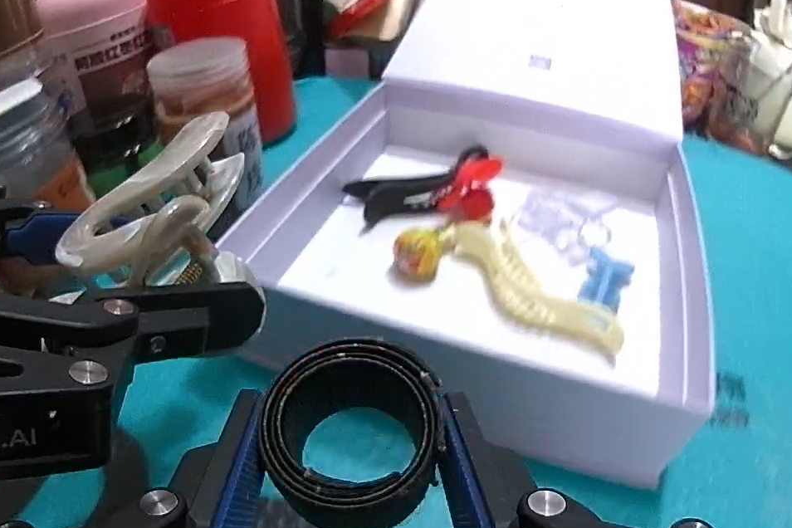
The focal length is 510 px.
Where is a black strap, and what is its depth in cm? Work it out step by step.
Pixel: (343, 375)
Edge pixels: (259, 437), (441, 437)
Size in the image = 441 - 259 = 182 px
Physical size ≈ 3.8 cm
Depth = focal length · physical size / size in the image = 510 · 3.8 / 182 = 10.6 cm
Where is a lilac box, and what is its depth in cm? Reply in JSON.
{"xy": [540, 49], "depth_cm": 34.4}
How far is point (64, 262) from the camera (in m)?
0.136
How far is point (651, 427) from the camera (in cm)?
16.2
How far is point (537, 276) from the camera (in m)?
0.278
